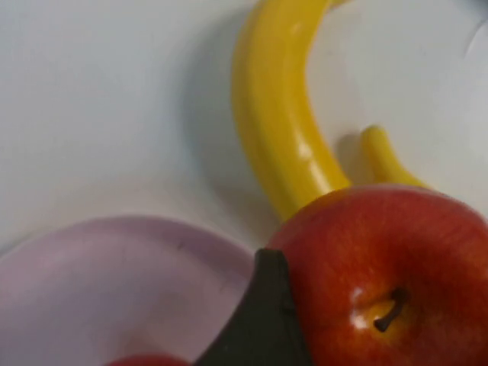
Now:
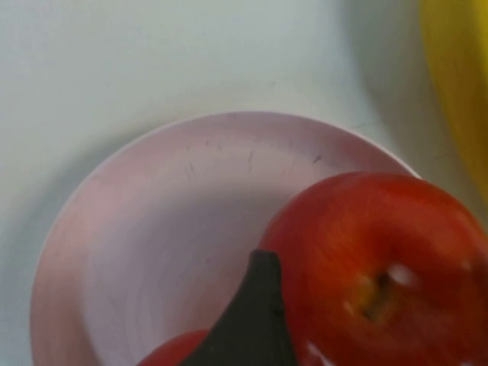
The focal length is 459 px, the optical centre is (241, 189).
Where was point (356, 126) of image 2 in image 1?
[209, 216]
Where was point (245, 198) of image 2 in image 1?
[125, 287]
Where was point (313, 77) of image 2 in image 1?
[169, 181]
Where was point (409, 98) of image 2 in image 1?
[247, 190]
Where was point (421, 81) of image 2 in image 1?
[254, 176]
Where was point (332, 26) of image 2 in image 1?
[180, 141]
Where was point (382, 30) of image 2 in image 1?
[218, 140]
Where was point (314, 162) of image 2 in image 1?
[178, 249]
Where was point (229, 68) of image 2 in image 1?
[101, 181]
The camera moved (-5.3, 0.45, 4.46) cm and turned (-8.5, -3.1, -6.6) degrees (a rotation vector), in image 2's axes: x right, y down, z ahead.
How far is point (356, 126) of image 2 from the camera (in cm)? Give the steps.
In image 1: (209, 216)
Lens distortion: small
Corrected for the turn = (209, 216) rotated by (8.5, 3.1, 6.6) degrees = (235, 145)
Shift in x = 235 - 356 = -121 px
Pixels from centre = 235 - 241 = -6 px
Depth = (focal length * move right - pixels from centre * move ahead) / shift = (459 * (-5.3) - (-6) * 4.46) / (-121) = (-2432.7 - (-26.76)) / (-121) = -2405.94 / (-121) = 19.9 cm
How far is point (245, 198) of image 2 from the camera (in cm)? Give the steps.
In image 1: (125, 287)
Lens distortion: small
Corrected for the turn = (125, 287) rotated by (8.5, 3.1, 6.6) degrees = (147, 205)
Shift in x = 147 - 245 = -98 px
Pixels from centre = 147 - 241 = -94 px
Depth = (focal length * move right - pixels from centre * move ahead) / shift = (459 * (-5.3) - (-94) * 4.46) / (-98) = (-2432.7 - (-419.24)) / (-98) = -2013.46 / (-98) = 20.5 cm
